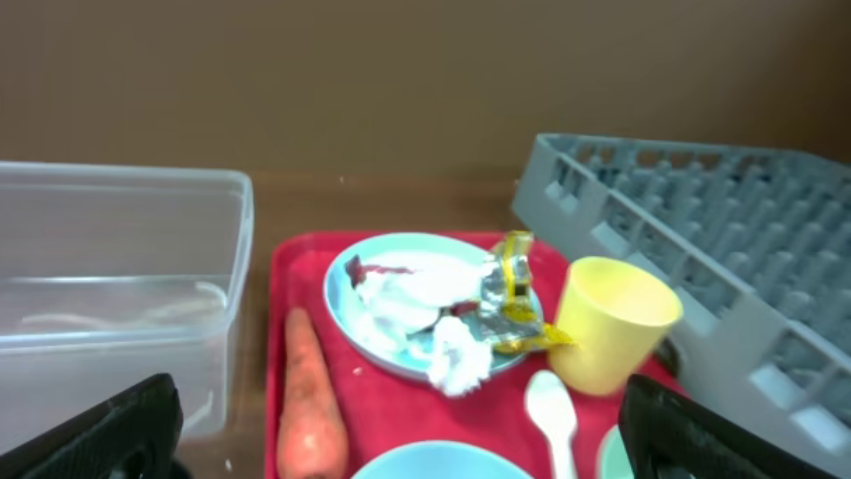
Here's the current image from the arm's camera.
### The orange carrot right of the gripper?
No

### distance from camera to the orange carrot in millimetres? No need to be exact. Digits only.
230

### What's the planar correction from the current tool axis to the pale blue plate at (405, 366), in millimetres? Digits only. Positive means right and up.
[1, -146]

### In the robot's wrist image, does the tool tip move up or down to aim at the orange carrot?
down

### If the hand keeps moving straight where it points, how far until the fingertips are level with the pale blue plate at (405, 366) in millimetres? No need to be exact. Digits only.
172

